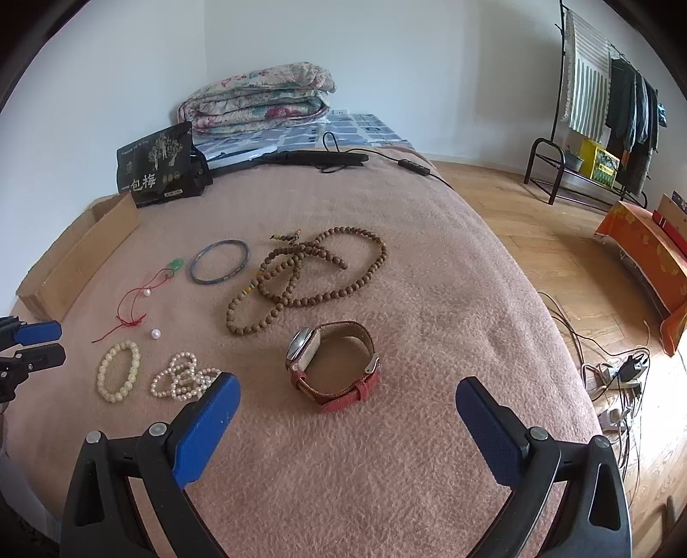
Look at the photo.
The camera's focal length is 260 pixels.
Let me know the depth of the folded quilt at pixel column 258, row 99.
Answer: 89.5 cm
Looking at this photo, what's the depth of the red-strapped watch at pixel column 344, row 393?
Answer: 14.8 cm
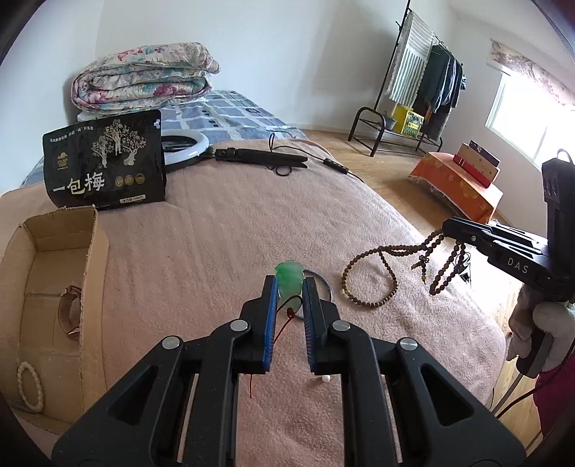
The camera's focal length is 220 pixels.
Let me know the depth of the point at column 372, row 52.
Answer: 154.2 cm
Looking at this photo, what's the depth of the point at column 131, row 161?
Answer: 27.0 cm
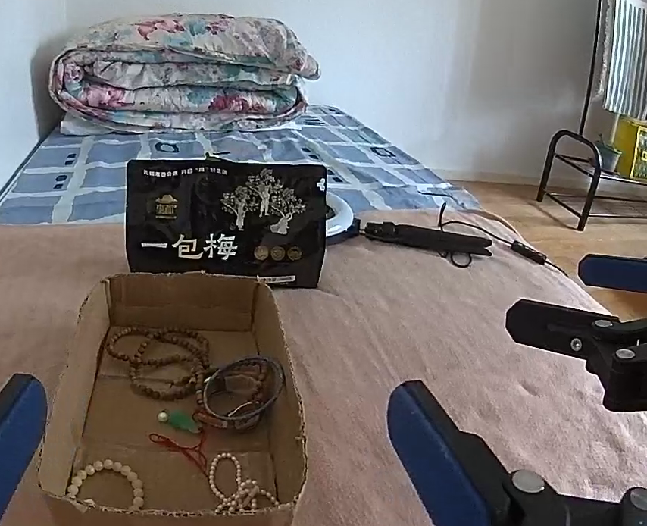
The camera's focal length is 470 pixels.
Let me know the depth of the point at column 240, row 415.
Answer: 36.3 cm
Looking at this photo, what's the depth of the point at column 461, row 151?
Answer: 217.0 cm
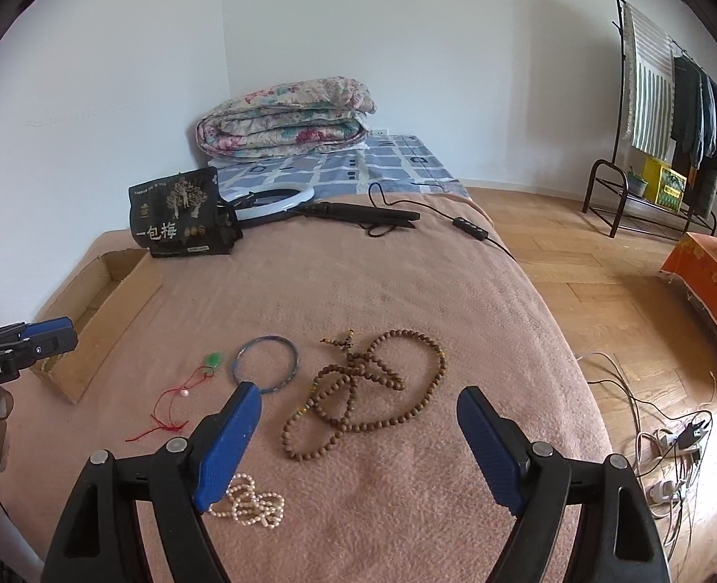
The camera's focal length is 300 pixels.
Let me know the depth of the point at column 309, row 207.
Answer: 55.9 cm
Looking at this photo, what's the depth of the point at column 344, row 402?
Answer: 25.1 cm
